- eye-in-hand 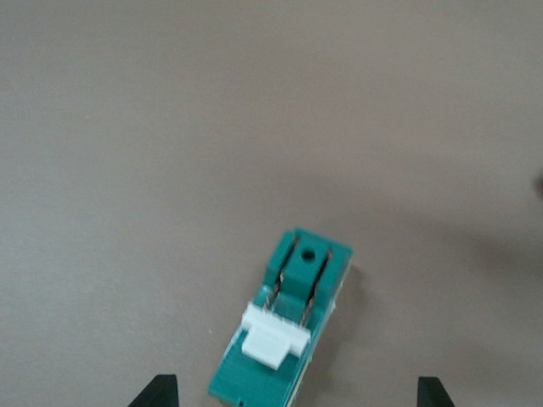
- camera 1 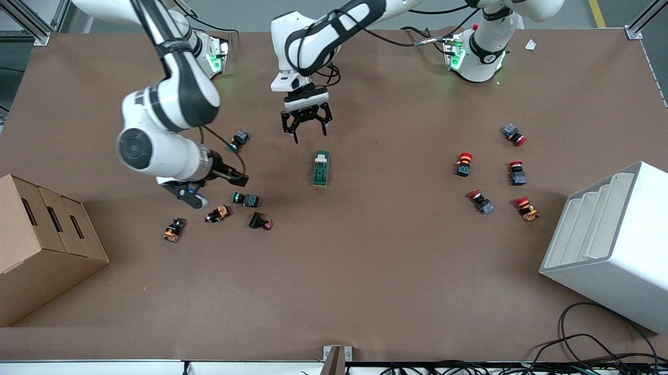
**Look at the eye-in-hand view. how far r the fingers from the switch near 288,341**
5.8 centimetres.

